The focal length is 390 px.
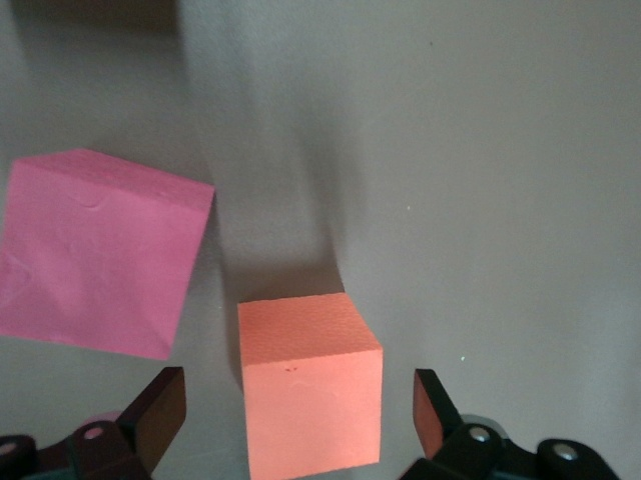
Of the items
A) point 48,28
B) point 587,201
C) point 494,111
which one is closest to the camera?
point 48,28

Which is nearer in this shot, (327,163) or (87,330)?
(87,330)

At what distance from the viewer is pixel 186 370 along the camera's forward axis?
21.3cm

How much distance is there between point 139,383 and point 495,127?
239 mm

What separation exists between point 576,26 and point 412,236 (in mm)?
142

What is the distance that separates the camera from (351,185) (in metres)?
0.204

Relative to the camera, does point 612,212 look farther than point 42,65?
Yes

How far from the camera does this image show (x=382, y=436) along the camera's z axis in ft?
0.845

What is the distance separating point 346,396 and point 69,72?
7.13 inches

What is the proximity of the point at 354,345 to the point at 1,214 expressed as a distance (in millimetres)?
167

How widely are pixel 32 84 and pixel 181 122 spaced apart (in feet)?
0.197

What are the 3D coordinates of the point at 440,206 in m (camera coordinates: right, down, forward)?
(0.066, -0.021, 0.219)

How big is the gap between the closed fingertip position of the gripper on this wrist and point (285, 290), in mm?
61

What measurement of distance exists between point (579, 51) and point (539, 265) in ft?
0.408

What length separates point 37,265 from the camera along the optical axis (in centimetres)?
12.7

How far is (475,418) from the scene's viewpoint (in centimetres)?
26.8

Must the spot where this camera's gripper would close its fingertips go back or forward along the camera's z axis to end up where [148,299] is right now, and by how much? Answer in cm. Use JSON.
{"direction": "back", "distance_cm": 2.7}

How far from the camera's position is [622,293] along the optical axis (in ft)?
0.882

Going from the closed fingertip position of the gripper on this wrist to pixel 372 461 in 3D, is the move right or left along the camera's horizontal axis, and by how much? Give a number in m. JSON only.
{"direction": "right", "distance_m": 0.033}

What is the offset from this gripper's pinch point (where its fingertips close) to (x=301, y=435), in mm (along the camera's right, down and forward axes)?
(1, 20, 2)

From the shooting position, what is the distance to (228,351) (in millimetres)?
215

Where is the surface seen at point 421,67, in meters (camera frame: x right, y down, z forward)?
(0.049, -0.089, 0.194)

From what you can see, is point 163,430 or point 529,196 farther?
point 529,196

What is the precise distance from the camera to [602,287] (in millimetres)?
263

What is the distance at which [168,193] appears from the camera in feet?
0.468

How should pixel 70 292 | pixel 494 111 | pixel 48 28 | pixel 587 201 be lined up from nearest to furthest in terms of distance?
pixel 70 292
pixel 48 28
pixel 494 111
pixel 587 201

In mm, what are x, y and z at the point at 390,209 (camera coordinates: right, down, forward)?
(36, -19, 212)
